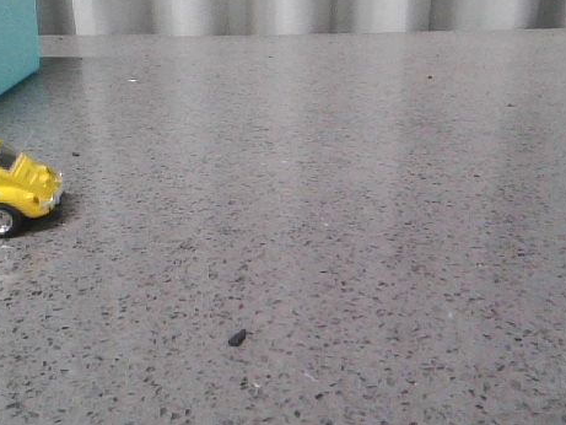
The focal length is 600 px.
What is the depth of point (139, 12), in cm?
78.0
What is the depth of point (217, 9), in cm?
74.6
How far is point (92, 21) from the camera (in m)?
0.724
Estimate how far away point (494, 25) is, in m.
0.717
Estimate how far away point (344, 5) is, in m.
0.780
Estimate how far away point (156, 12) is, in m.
0.799
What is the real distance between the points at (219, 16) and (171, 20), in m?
0.061
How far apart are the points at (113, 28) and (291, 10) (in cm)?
21.9
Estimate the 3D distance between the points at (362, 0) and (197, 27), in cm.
20.5
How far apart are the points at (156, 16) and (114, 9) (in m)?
0.076
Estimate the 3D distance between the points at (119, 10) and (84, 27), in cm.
4.9
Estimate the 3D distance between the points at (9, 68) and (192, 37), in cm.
26.5
